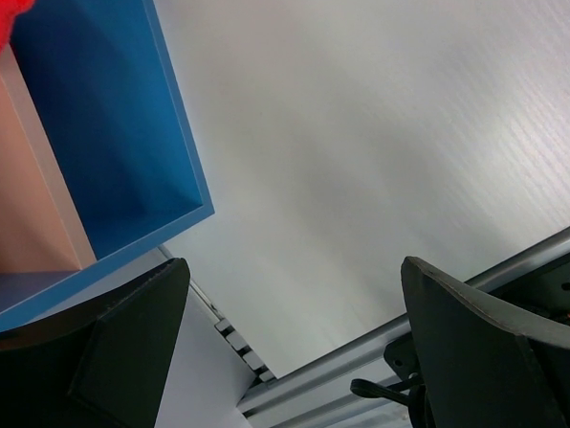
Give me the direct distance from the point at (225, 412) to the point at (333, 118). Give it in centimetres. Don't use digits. Thirty-five centimetres
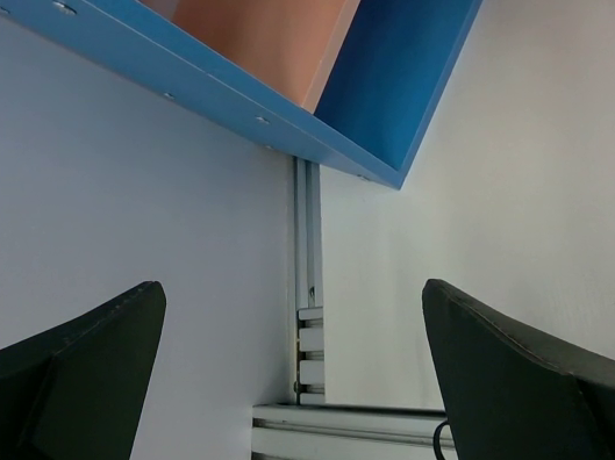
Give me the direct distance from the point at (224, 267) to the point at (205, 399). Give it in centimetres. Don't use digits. Twelve centimetres
